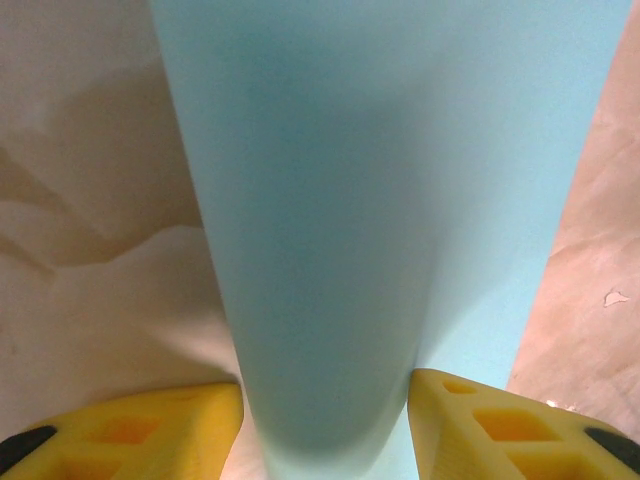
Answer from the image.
> nearer the camera? the surface at (306, 371) or the surface at (245, 45)
[A] the surface at (306, 371)
[B] the surface at (245, 45)
B
> what depth is the surface at (428, 347) at
[A] 17.5 cm
[B] 32.0 cm
[C] 9.6 cm
C
> Could you tell me how far apart the surface at (384, 343) and the surface at (120, 116) really are?
[A] 6.8 cm
[B] 14.9 cm
A
> how far away is the surface at (494, 143) from the camera in this shot
[A] 3.9 cm
[B] 2.2 cm
[C] 12.2 cm
[D] 6.9 cm
D
> Need to know if the surface at (453, 327) is further from the camera than the surface at (120, 116).
[A] No
[B] Yes
B
> Distance of the surface at (453, 327) relative to the surface at (494, 143)?
[A] 4.6 cm
[B] 3.1 cm
A
